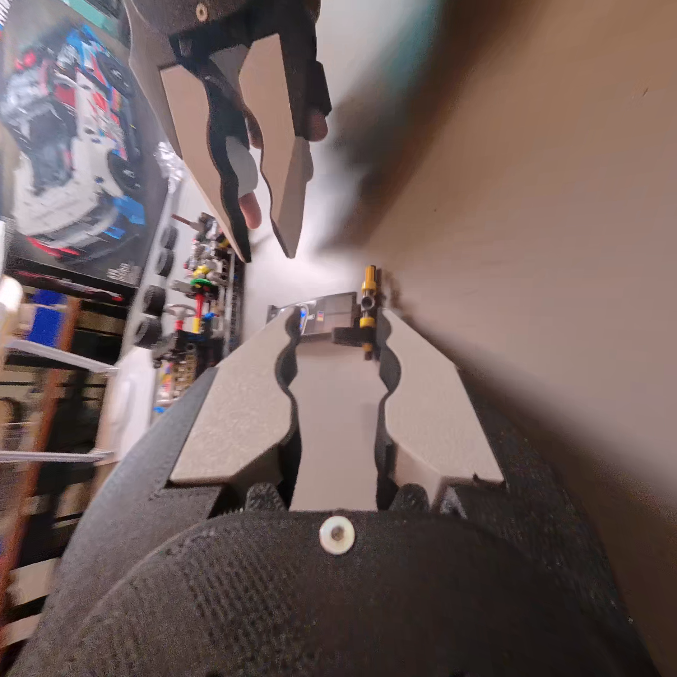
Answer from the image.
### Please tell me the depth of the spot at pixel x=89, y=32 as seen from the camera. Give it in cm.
44.3 centimeters

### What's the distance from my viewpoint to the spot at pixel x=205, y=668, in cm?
3.7 centimeters

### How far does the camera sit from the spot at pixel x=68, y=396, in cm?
132.2 centimeters

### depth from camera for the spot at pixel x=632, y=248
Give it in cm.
9.9 centimeters

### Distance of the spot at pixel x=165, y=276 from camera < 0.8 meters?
yes

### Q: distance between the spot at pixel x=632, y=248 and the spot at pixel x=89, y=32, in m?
0.738 meters

